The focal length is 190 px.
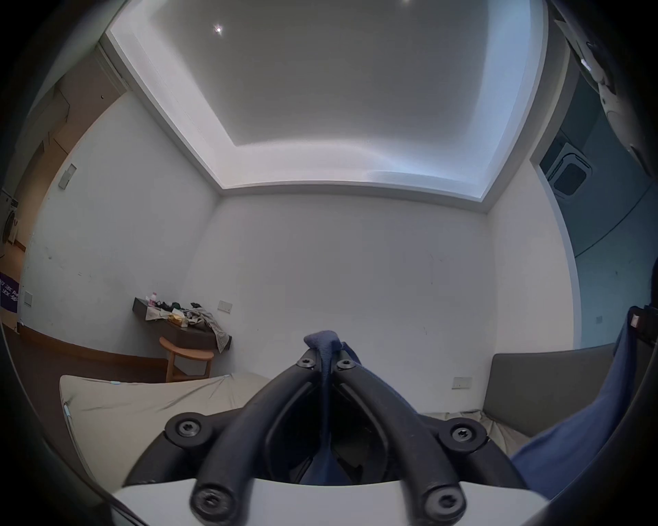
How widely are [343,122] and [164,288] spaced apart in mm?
2508

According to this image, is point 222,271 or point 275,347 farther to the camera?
point 222,271

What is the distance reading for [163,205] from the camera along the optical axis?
1541 mm

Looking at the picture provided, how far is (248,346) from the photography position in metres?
1.541

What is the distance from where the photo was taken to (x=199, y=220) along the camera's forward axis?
2076 millimetres

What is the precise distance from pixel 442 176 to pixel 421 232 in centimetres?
72.7

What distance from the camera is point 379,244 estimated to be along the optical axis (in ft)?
5.492

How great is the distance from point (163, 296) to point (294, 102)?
237.9cm

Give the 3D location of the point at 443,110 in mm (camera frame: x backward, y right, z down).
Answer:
(-1069, 919, -1245)

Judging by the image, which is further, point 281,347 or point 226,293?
point 226,293

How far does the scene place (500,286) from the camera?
1.269 m

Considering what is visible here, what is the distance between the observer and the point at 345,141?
5.453ft

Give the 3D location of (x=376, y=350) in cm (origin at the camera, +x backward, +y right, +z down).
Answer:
(-136.2, 36.0, 65.3)

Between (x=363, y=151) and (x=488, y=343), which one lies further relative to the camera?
(x=363, y=151)

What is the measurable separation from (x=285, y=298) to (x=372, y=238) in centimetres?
92.9

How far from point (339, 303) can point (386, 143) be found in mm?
1534

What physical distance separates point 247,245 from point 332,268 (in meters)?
0.957

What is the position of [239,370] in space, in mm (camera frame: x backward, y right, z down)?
(-1468, -811, 960)

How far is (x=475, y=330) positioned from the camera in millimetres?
1247

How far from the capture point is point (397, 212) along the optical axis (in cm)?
176.3

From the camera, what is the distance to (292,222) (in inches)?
76.11
